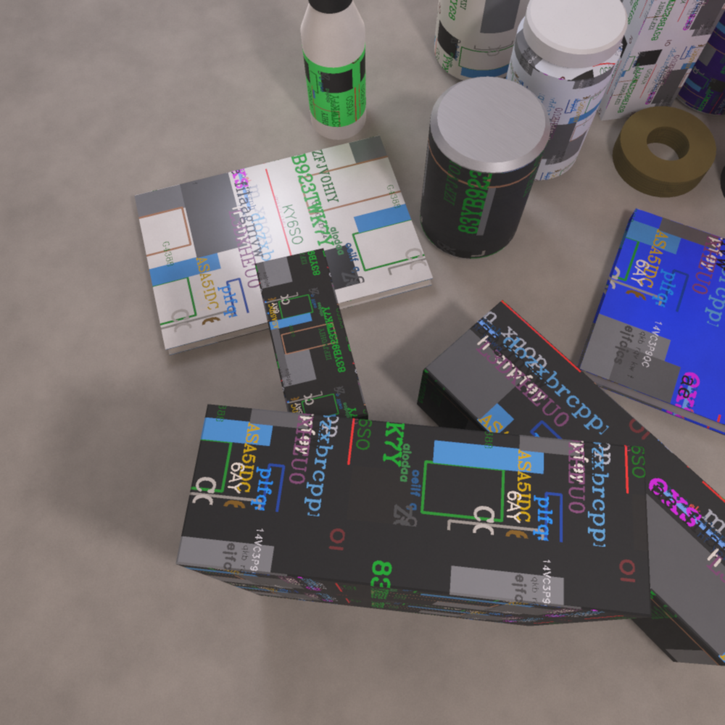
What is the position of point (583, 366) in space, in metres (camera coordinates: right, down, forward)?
(0.148, 0.003, 0.463)

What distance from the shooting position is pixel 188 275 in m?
0.499

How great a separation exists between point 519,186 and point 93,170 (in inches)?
13.16

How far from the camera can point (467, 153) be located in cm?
41.4

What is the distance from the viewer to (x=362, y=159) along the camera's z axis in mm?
534

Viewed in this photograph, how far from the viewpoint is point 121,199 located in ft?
1.762

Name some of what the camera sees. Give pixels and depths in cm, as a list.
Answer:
- can (481, 164): 41.3 cm
- book (272, 222): 51.4 cm

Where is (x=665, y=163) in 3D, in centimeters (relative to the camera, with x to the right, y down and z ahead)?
(22.7, -14.9, 51.9)

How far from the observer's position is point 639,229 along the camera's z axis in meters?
0.502

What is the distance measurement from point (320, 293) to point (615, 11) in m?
0.276

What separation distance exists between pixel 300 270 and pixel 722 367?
0.303 m

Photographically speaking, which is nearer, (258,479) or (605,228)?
(258,479)

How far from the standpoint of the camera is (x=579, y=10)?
43.0 cm

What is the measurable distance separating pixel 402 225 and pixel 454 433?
0.284m

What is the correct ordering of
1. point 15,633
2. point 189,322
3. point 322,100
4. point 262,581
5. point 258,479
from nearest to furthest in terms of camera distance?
point 258,479, point 262,581, point 15,633, point 189,322, point 322,100

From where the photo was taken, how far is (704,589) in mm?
362

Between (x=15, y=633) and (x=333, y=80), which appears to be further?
(x=333, y=80)

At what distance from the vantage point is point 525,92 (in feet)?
1.413
